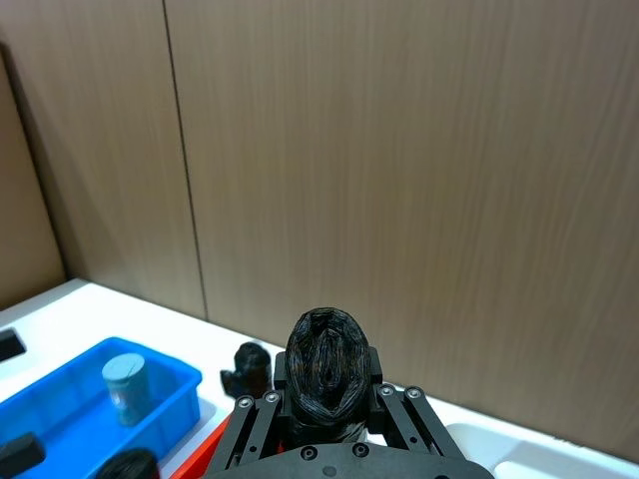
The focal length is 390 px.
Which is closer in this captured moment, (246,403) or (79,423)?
(246,403)

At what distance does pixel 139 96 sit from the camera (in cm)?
60.4

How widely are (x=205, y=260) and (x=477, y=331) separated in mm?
438

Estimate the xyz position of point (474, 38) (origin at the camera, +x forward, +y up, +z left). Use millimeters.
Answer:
(380, 197, -153)

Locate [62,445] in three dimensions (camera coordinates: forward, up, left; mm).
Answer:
(477, -252, 313)

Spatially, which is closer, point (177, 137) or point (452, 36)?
point (452, 36)

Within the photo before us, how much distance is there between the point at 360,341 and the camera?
14.5 centimetres

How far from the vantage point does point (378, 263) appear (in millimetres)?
518

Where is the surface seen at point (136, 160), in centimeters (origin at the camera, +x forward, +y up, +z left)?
(65.7, 13.5, 30.5)

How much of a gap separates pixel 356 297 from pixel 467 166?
0.764ft

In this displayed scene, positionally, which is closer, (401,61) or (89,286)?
(401,61)

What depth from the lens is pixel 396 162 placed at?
0.459 meters

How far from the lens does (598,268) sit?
0.400 metres

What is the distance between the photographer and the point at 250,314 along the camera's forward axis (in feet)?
2.184

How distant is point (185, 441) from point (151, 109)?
47.7 cm

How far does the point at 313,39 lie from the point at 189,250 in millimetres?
401

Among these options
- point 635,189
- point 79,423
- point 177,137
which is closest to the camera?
point 635,189

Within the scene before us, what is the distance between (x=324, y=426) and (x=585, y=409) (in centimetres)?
47.6

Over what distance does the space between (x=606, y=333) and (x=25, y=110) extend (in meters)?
0.984

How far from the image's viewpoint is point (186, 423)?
1.608ft

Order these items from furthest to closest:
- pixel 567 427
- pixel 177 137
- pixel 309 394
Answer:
pixel 177 137
pixel 567 427
pixel 309 394

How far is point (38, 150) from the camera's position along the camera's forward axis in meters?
0.765

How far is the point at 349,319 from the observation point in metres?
0.150
